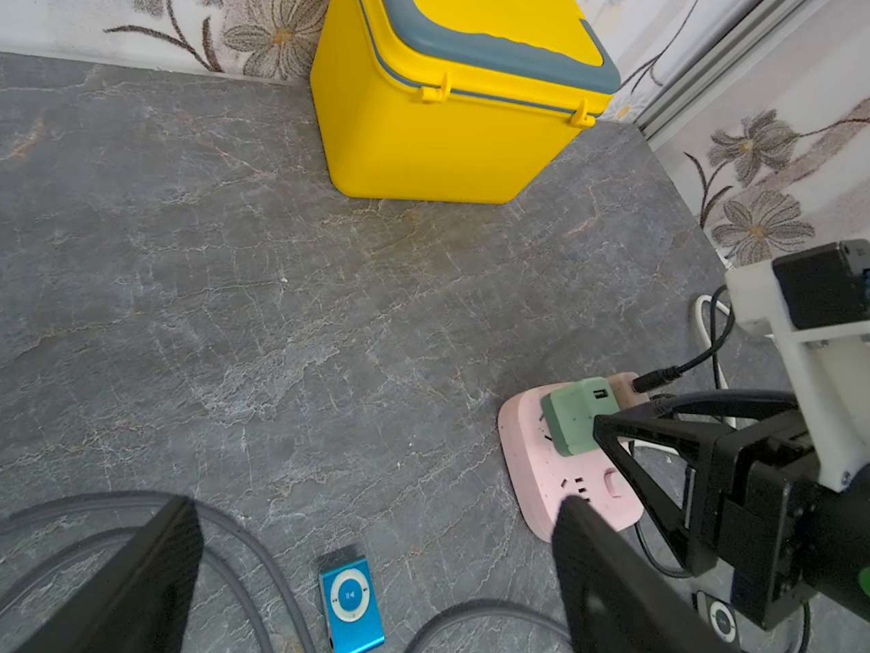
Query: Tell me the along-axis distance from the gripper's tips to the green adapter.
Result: The axial distance from the jaws to the green adapter is 0.172 m.
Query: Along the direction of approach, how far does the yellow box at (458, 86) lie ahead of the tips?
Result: Depth-wise, along the approach, the yellow box lies in front of the fingers by 0.264 m.
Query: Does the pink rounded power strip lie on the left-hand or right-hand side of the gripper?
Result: Relative to the gripper, the pink rounded power strip is on the right.
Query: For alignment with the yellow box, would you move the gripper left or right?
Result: The side of the gripper that the yellow box is on is the right.
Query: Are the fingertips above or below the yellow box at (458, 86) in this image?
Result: In the image, the fingertips are below the yellow box at (458, 86).
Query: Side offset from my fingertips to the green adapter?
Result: Taken left-right from the claw, the green adapter is located 0.143 m to the right.
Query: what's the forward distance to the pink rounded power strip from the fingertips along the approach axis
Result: The axial distance from the jaws to the pink rounded power strip is 0.157 m.
